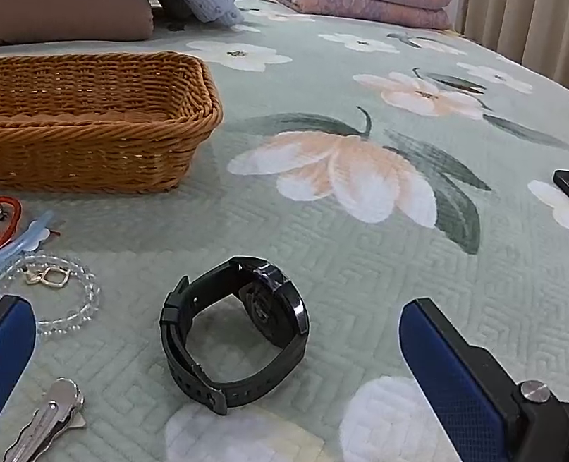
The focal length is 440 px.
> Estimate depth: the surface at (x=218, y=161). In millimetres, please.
345 millimetres
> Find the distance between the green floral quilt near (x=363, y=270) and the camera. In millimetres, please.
258 millimetres
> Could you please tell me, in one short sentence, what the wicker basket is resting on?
The wicker basket is resting on a floral quilted cover.
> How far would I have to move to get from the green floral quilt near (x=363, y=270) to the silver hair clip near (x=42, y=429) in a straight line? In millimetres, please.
191 millimetres
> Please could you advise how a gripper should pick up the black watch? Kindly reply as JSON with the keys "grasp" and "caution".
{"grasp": "Close gently on the strap", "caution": "Avoid squeezing hard or scratching the watch face"}
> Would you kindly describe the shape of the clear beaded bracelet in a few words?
A round loop
